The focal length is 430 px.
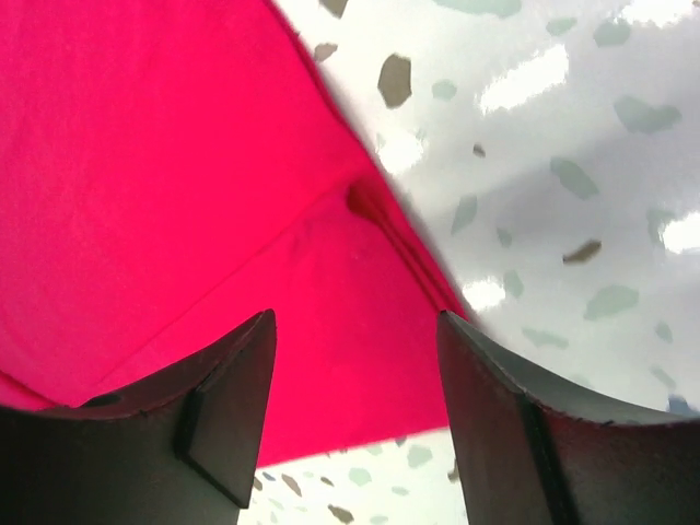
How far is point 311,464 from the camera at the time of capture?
11.18 inches

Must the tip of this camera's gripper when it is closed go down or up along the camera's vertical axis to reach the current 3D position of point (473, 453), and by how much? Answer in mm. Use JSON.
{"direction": "down", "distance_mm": 26}

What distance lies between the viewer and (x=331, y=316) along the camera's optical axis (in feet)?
0.737

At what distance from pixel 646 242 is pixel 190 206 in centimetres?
21.8

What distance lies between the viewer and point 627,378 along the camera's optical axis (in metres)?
0.168

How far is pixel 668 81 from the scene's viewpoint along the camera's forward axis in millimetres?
128

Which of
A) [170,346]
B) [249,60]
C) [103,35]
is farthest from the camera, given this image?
[170,346]

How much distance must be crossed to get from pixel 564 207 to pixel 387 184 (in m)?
0.070

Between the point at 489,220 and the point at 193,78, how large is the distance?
15.6 centimetres

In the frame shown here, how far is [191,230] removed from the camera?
0.816ft

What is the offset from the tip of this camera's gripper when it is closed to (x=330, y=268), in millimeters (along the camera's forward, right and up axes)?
(63, -12, 18)

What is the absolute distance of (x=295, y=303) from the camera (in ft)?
0.765

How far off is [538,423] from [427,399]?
0.157 meters

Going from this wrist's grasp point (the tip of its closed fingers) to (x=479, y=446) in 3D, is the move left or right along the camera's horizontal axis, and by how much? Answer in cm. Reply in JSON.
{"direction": "right", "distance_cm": 2.9}

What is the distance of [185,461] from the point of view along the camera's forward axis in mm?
71

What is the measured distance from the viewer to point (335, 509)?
0.292 meters

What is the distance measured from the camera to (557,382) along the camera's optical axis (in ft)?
0.279

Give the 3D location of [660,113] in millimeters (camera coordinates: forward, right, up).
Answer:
(132, 93, 48)

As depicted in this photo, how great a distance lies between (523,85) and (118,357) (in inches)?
13.73

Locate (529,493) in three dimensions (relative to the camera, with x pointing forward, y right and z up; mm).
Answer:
(69, 28, -37)

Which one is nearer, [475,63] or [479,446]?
[479,446]

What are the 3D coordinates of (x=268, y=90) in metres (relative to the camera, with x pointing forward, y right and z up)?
(0.191, -0.040, 0.080)

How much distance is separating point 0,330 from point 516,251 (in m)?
0.519

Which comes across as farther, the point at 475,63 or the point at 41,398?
the point at 41,398

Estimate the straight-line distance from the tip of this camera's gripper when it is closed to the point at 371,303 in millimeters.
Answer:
61

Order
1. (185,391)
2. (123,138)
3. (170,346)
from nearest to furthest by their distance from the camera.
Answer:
(185,391) → (123,138) → (170,346)

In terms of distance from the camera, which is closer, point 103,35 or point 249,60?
point 249,60
